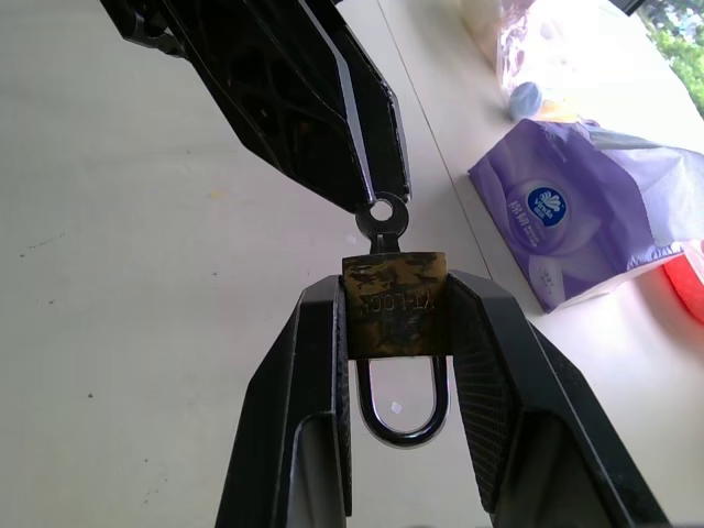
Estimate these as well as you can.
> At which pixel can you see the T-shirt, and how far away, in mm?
Not in frame.
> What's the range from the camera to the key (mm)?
104
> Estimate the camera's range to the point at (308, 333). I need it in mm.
72
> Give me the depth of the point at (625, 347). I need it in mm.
310
